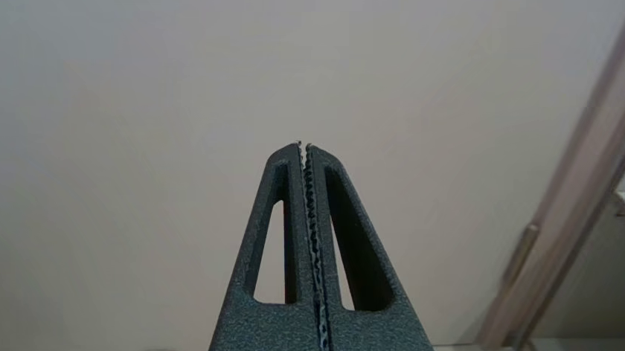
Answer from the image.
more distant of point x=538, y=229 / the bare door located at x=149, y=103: Point x=538, y=229.
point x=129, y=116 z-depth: 59 cm.
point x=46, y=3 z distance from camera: 50 cm.
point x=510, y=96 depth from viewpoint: 64 cm.
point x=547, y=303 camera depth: 88 cm.
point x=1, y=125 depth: 57 cm.
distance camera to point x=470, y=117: 65 cm.
